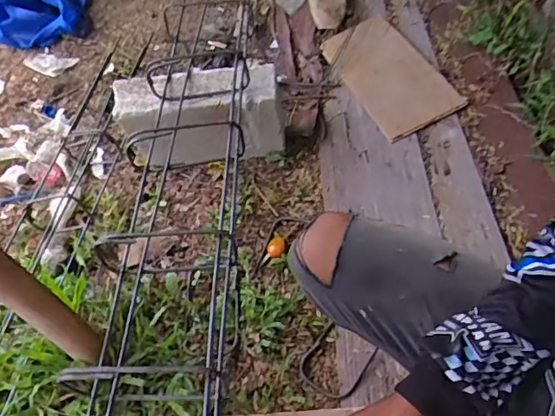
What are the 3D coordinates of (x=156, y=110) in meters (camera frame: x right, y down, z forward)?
(-0.244, -0.196, 1.027)

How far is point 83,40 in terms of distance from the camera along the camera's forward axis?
1.480m

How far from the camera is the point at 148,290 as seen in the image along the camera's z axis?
953mm

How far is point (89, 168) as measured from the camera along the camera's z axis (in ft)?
3.961

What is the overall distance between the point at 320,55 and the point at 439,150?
0.447 m

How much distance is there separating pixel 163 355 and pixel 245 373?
0.464ft

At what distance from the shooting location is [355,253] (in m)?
0.583

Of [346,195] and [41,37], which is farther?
[41,37]

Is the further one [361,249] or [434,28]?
[434,28]

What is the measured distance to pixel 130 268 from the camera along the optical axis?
3.286ft

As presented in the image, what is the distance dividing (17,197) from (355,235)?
0.868 metres

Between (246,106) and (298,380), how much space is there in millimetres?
543

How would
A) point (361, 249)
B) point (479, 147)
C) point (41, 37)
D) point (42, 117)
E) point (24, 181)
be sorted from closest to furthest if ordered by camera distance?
1. point (361, 249)
2. point (479, 147)
3. point (24, 181)
4. point (42, 117)
5. point (41, 37)

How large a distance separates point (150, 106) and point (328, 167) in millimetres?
397

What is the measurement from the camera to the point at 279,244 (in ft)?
3.332

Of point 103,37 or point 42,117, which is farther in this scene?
point 103,37

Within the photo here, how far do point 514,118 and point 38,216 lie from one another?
1.019 meters

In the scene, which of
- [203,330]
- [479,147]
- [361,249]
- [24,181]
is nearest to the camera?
[361,249]

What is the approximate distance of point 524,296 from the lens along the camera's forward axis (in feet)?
1.500

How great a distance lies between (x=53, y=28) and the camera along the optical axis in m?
1.445

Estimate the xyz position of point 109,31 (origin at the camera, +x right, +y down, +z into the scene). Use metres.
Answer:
(-0.497, -0.522, 1.502)

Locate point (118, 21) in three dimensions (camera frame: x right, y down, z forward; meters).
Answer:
(-0.476, -0.558, 1.526)

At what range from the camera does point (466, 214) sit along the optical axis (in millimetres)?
958
